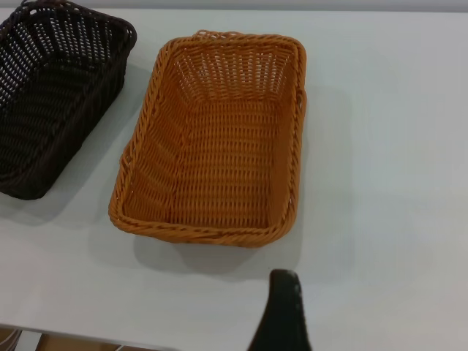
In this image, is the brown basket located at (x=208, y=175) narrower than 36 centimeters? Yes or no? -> Yes
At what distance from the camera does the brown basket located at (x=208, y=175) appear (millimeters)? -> ~547 millimeters
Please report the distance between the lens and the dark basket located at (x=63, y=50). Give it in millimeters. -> ~676 millimeters
